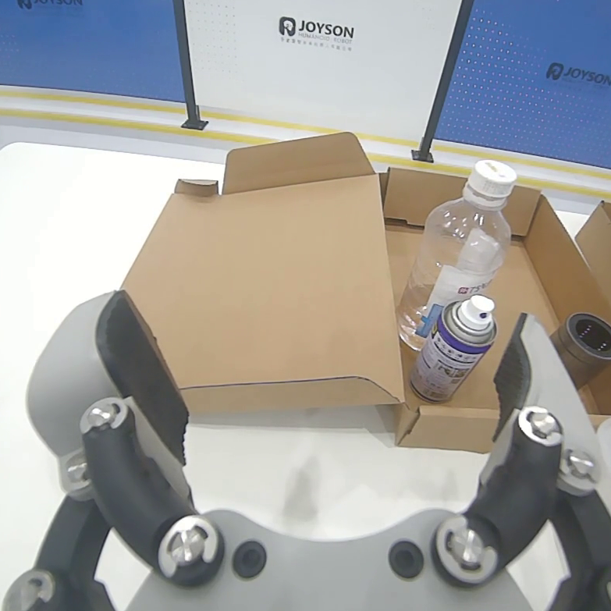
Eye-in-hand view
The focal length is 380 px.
**In this image, is the spray can narrower than 2 centimetres?
A) No
B) Yes**
A

**Camera distance of the spray can?
A) 12.8 centimetres
B) 27.5 centimetres**
B

**Straight-line distance, the spray can seen at column 456, row 351 to the black cylinder seen at column 588, row 339?
A) 31.4 centimetres
B) 6.7 centimetres
C) 14.5 centimetres**
C

